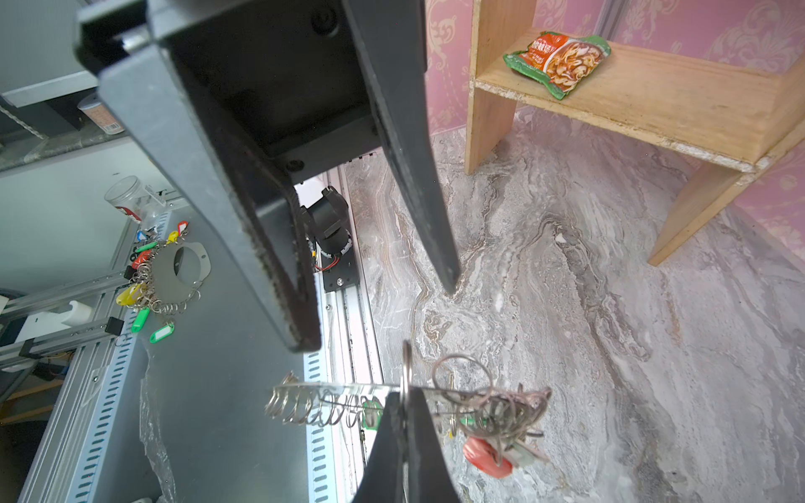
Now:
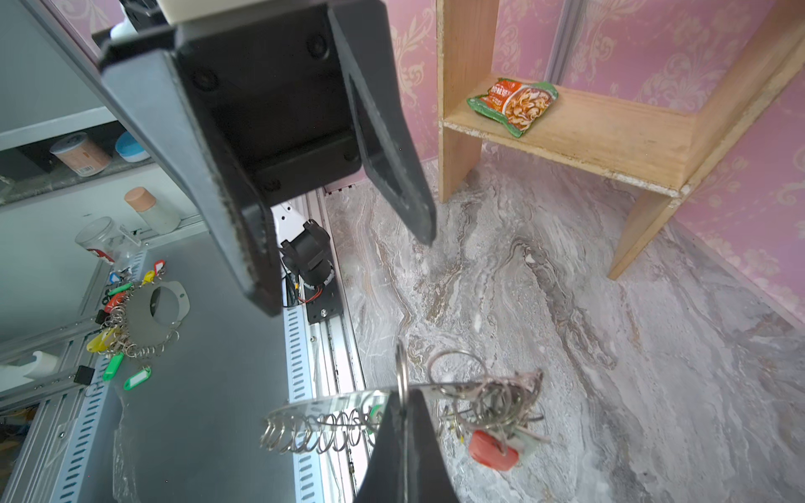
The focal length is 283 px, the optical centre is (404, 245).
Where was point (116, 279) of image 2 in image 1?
[142, 238]
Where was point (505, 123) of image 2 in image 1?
[545, 83]
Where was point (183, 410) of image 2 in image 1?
[203, 366]
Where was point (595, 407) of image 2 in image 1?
[623, 399]
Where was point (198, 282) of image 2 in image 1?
[219, 245]
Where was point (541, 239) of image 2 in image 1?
[575, 218]
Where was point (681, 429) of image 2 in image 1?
[719, 431]
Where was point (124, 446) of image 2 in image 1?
[150, 394]
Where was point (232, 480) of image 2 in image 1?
[247, 435]
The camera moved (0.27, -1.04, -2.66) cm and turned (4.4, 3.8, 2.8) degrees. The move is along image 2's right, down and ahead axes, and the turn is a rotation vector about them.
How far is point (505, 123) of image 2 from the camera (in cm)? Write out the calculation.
In image 1: (545, 83)
Lens distortion: small, but non-square pixels can throw off triangulation
Depth by eye ≈ 49.9 cm
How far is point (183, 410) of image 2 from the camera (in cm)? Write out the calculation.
In image 1: (203, 366)
Lens distortion: small, but non-square pixels can throw off triangulation
Depth by eye ≈ 49.6 cm
